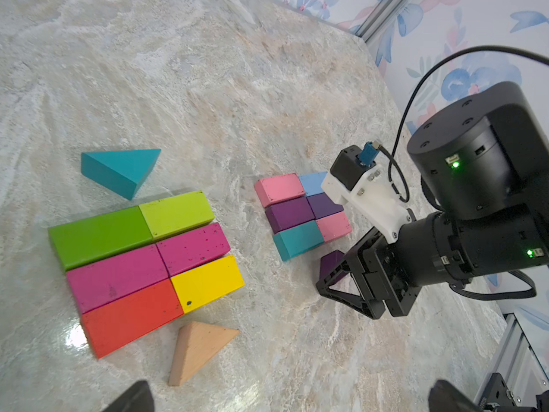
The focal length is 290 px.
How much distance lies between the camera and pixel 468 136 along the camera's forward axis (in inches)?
6.67

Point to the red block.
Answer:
(129, 317)

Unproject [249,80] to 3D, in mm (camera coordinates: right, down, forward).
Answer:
(-33, -162, 418)

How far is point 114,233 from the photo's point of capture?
0.747 ft

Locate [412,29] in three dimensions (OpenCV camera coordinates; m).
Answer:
(0.327, -0.386, 0.687)

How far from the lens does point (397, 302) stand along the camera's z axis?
245 mm

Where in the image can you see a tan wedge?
(198, 349)

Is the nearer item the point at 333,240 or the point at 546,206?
the point at 546,206

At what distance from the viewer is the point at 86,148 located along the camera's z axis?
25.9 cm

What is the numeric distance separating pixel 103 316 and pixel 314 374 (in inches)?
7.80

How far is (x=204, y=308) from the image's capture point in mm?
254

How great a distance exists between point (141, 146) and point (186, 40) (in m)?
0.168

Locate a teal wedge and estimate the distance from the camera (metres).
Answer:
(120,170), 0.236 metres

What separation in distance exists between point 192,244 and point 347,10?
66.7cm

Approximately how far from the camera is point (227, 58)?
41.0 cm

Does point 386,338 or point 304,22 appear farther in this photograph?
point 304,22

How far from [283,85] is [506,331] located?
626 millimetres

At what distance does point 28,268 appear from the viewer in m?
0.204

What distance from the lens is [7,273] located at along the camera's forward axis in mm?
197

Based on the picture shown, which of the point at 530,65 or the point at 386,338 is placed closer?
the point at 386,338
